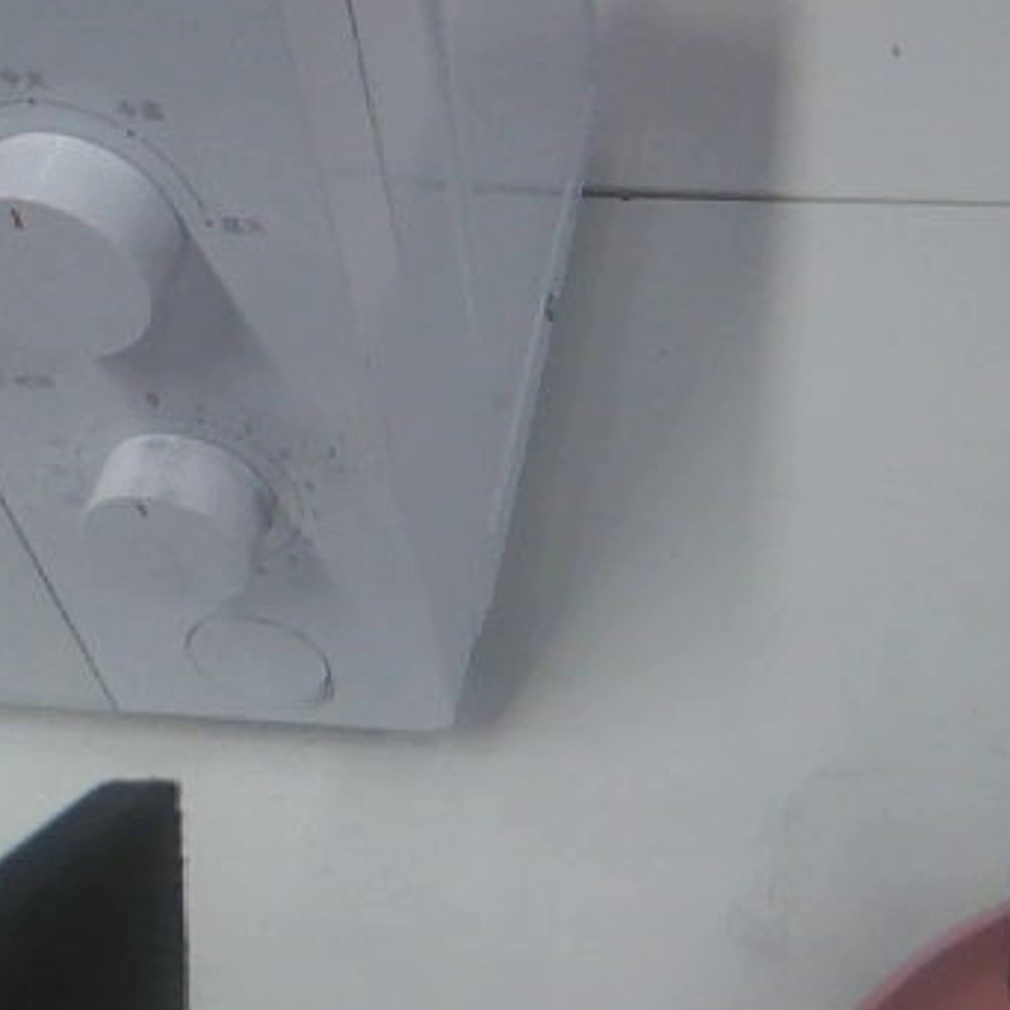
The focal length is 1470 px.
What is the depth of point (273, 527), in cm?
33.1
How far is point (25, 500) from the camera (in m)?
0.34
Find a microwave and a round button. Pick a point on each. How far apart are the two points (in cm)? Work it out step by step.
Microwave: pixel (116, 196), depth: about 25.5 cm
Round button: pixel (63, 246), depth: about 25.4 cm
Gap in the image plane: about 1.2 cm
Depth gap = 25.5 - 25.4 = 0.1 cm
Distance = sqrt(gap in the image plane^2 + depth gap^2) = sqrt(1.2^2 + 0.1^2) = 1.2 cm
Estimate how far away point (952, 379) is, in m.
0.49
